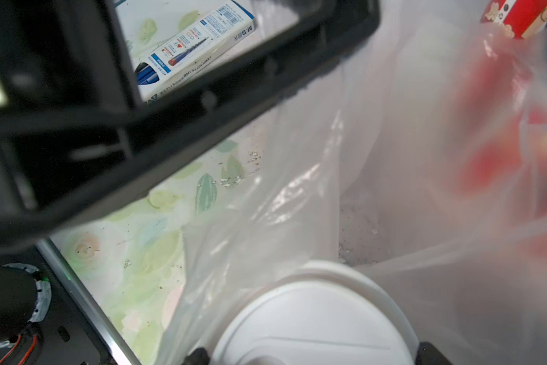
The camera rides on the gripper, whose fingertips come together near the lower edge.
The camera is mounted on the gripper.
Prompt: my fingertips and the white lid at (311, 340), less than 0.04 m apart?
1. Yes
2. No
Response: 1.

